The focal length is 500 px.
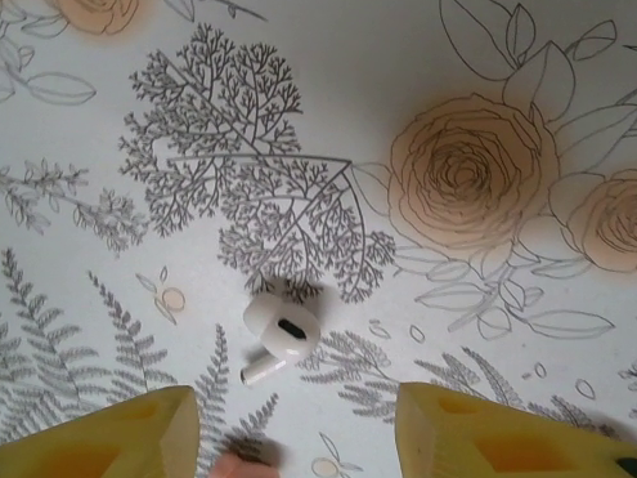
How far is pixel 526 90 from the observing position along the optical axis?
0.387 feet

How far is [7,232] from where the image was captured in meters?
0.151

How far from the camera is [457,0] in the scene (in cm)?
11.3

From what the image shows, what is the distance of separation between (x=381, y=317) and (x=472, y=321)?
2.5 centimetres

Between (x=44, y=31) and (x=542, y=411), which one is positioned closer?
(x=44, y=31)

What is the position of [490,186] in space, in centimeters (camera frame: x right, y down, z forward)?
(4.3, -1.3, 12.7)

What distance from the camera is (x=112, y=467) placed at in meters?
0.064

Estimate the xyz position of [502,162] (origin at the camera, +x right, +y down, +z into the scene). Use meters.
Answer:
(0.045, -0.019, 0.125)

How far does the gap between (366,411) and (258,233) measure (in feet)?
0.210

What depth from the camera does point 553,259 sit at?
13.2cm

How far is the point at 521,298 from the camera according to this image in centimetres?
13.6

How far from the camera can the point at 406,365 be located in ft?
0.487

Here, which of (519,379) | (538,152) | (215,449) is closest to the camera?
(538,152)

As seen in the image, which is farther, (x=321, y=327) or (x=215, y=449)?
(x=215, y=449)

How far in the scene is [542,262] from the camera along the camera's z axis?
0.434 feet

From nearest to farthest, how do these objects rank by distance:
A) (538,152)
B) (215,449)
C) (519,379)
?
(538,152), (519,379), (215,449)

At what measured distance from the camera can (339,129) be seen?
0.416ft

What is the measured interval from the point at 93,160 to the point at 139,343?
0.195 feet

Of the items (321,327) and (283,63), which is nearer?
(283,63)

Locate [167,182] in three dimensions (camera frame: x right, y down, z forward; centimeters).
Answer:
(-4.2, -1.6, 13.8)

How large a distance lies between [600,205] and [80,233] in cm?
14.2

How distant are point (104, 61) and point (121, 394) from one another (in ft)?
0.352

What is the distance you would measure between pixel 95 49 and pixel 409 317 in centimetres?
11.2
